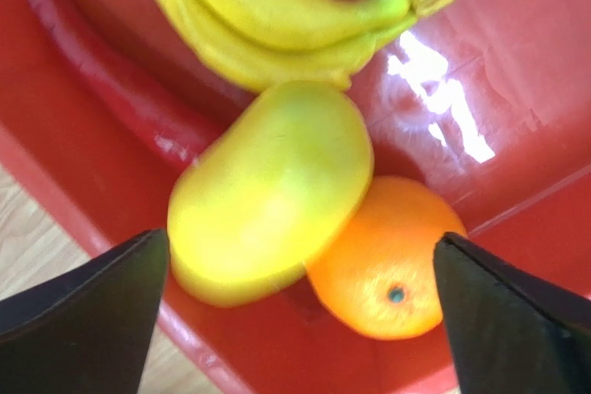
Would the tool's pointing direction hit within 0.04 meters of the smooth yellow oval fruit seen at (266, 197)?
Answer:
yes
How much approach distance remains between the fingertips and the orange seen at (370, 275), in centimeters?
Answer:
1.9 centimeters
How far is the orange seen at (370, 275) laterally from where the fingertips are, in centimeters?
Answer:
right: 3.0 centimeters
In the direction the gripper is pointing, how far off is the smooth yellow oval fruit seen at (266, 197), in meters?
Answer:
0.028 meters
